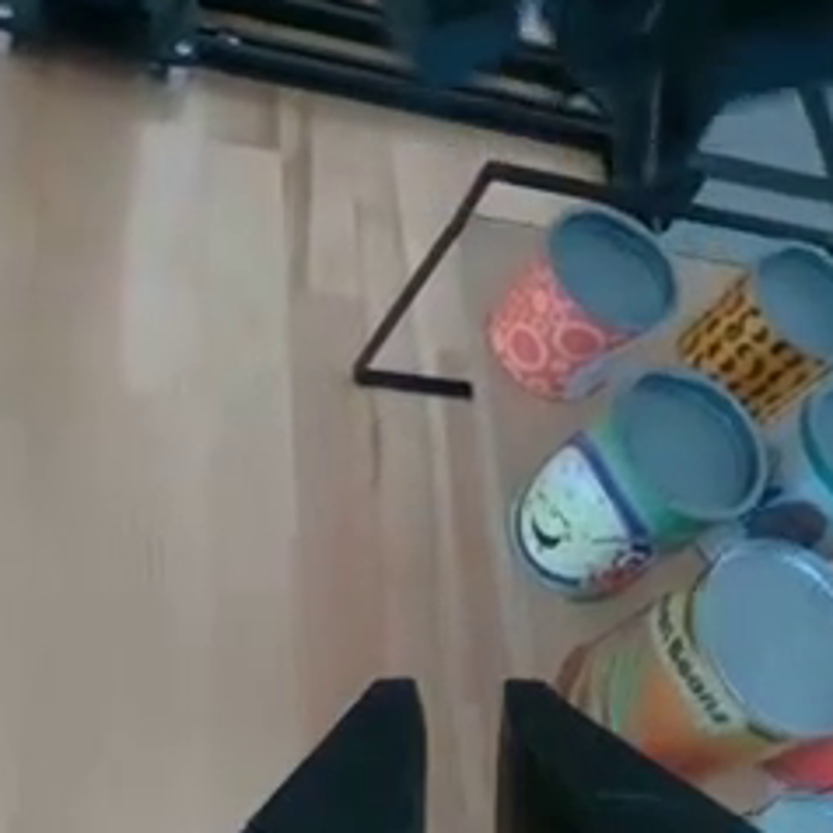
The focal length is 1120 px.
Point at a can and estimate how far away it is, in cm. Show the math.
Position in the image: (733, 673)
Edge pixels: (673, 592), (777, 750)
Size in pixels = √((777 − 673)² + (750 − 592)²) = 189 px
Actual size ≈ 6.0 cm
Distance = focal length × actual size ÷ size in pixels = 1120 × 6.0 ÷ 189 = 35.6 cm
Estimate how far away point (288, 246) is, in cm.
69.1
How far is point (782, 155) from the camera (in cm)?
245.1
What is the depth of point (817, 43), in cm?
28.9
